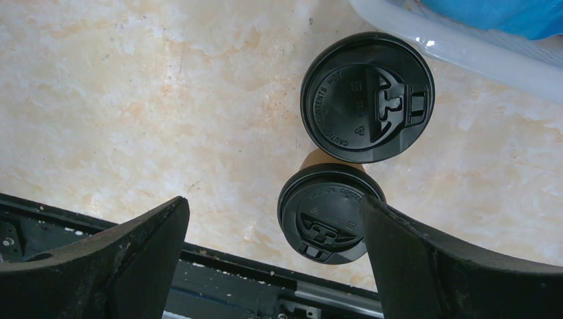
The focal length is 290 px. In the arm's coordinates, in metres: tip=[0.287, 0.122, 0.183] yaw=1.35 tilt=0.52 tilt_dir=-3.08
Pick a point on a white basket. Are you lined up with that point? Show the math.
White basket: pixel (518, 61)
Spot straight below the gripper: (301, 124)
Gap right in the picture ≈ 0.131 m
Gap up in the picture ≈ 0.069 m
Picture right, in the arm's axes = (cos(yaw), sin(yaw)) = (cos(1.35), sin(1.35)) = (0.219, 0.976)
Picture up, in the arm's axes = (-sin(yaw), cos(yaw)) = (-0.976, 0.219)
Move = gap right × picture right + gap up × picture up = 0.131 × (0.219, 0.976) + 0.069 × (-0.976, 0.219) = (-0.039, 0.143) m
Goal = tip + move = (0.287, 0.122) + (-0.039, 0.143) = (0.248, 0.265) m
Length of the move = √((-0.039)² + 0.143²) = 0.148 m
Lined up (within 0.02 m)? 0.148 ≥ 0.02, so no
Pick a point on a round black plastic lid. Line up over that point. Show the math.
Round black plastic lid: pixel (368, 81)
Spot straight below the gripper: (301, 124)
Gap right in the picture ≈ 0.050 m
Gap up in the picture ≈ 0.055 m
Picture right, in the arm's axes = (cos(yaw), sin(yaw)) = (cos(1.35), sin(1.35)) = (0.219, 0.976)
Picture up, in the arm's axes = (-sin(yaw), cos(yaw)) = (-0.976, 0.219)
Move = gap right × picture right + gap up × picture up = 0.050 × (0.219, 0.976) + 0.055 × (-0.976, 0.219) = (-0.043, 0.061) m
Goal = tip + move = (0.287, 0.122) + (-0.043, 0.061) = (0.244, 0.183) m
Length of the move = √((-0.043)² + 0.061²) = 0.075 m
Lined up already (within 0.02 m)? 0.075 ≥ 0.02, so no
